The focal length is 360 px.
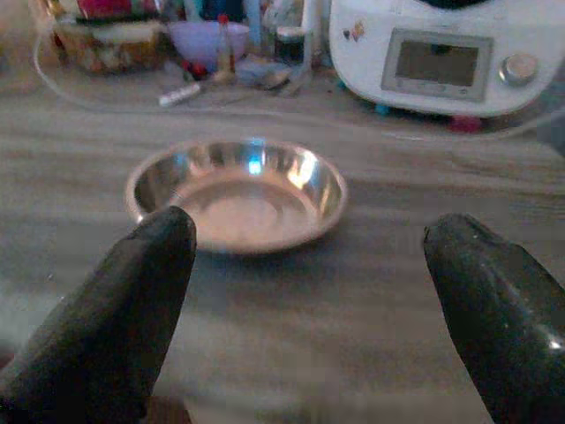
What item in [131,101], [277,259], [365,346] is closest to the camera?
[365,346]

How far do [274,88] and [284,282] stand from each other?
0.373m

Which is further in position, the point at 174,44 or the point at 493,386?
the point at 174,44

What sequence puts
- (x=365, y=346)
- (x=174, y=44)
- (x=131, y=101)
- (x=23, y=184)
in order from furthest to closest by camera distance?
(x=174, y=44)
(x=131, y=101)
(x=23, y=184)
(x=365, y=346)

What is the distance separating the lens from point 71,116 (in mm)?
386

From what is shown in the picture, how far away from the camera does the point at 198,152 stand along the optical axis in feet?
0.855

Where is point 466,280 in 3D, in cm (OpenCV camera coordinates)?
(3.9, 1.6, 7.6)

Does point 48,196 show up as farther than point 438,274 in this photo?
Yes

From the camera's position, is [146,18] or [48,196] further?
[146,18]

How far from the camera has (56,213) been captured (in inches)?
9.21

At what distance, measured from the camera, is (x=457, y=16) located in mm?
409

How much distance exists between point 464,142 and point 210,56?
1.267 feet

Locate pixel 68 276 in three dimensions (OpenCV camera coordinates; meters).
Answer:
(-0.112, 0.036, 0.187)

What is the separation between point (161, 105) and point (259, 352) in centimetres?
35.9

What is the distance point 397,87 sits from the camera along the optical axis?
427 millimetres

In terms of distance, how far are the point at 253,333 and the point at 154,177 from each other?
0.420 ft

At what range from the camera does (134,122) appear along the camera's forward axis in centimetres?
37.8

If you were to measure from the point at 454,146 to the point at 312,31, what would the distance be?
34.9 centimetres

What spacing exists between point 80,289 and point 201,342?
10.5cm

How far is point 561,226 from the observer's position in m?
0.250

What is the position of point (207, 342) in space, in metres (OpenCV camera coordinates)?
(-0.033, 0.060, 0.158)

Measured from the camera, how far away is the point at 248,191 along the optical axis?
25.7 centimetres

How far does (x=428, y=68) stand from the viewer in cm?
42.0
